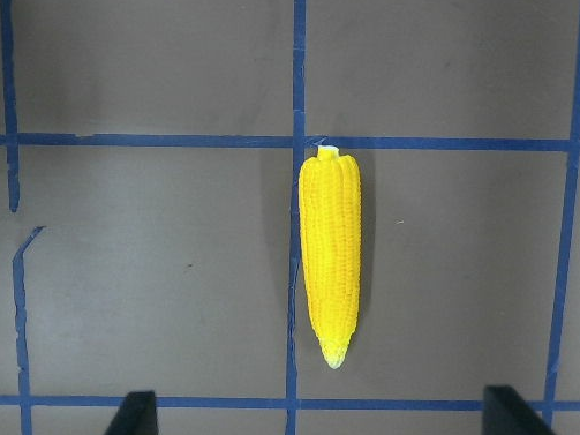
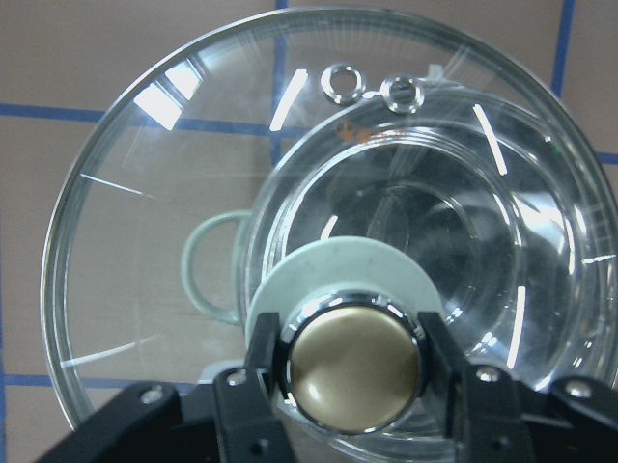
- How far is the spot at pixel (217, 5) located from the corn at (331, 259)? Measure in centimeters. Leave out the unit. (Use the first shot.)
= 22.8
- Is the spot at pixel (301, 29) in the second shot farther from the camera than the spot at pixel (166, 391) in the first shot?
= No.
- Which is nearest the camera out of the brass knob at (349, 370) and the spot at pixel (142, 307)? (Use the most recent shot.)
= brass knob at (349, 370)
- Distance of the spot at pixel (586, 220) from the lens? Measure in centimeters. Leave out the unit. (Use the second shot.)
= 19.8
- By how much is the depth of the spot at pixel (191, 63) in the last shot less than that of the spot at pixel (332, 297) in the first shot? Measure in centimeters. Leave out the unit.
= 23.2
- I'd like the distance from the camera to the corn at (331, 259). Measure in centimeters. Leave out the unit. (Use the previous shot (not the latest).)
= 42.6
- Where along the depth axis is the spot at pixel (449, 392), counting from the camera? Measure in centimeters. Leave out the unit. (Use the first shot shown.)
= 49.8
